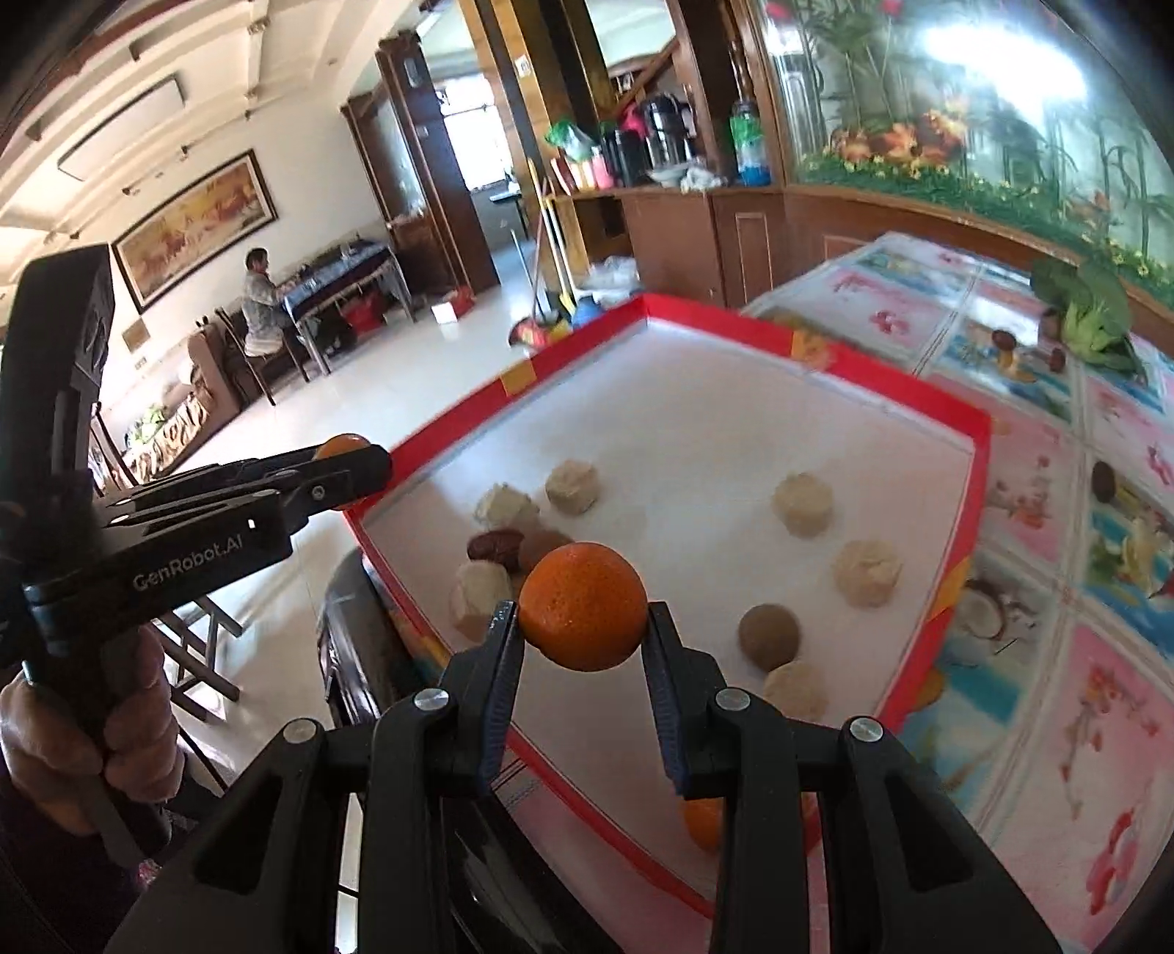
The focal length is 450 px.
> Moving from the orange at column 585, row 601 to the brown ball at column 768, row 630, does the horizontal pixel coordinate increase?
yes
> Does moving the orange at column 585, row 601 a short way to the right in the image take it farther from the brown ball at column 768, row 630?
no
